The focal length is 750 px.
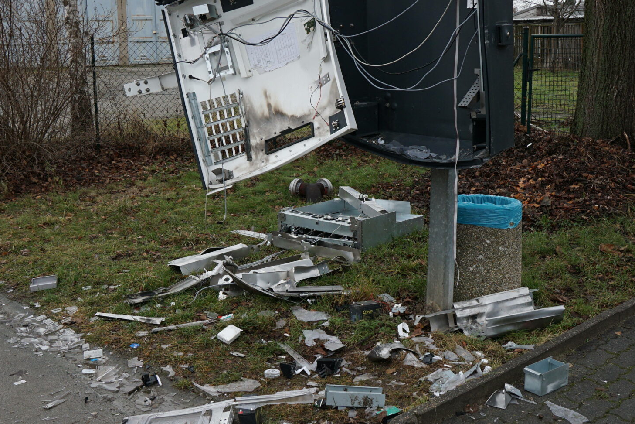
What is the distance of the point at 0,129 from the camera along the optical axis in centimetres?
942

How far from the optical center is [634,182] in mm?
7733

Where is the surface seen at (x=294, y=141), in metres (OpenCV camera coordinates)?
(-0.15, -0.45, 4.80)

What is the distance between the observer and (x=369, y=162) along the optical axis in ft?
35.6

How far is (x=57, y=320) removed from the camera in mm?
5466

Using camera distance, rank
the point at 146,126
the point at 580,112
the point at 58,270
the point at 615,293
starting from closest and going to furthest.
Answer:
the point at 615,293 < the point at 58,270 < the point at 580,112 < the point at 146,126

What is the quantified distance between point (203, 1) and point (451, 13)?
1627 mm

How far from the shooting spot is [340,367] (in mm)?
4425

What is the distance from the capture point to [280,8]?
15.8 feet

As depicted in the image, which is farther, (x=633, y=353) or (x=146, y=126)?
(x=146, y=126)

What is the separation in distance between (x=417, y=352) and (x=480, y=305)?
23.6 inches

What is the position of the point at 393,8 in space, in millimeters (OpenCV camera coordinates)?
(495, -1324, 4849)

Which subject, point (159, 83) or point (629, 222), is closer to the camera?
point (159, 83)

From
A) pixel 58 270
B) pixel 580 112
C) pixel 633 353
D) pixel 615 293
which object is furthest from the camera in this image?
pixel 580 112

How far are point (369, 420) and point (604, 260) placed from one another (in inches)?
123

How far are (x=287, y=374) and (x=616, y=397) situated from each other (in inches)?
72.6

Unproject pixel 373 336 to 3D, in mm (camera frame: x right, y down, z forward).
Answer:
(366, 810, 4821)

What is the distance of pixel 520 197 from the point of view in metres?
7.61

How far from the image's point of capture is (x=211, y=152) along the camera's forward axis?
5002 millimetres

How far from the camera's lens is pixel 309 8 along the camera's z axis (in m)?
4.68

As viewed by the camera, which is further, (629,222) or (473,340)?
(629,222)

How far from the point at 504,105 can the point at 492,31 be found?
449mm

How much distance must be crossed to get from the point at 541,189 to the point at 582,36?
8.94ft
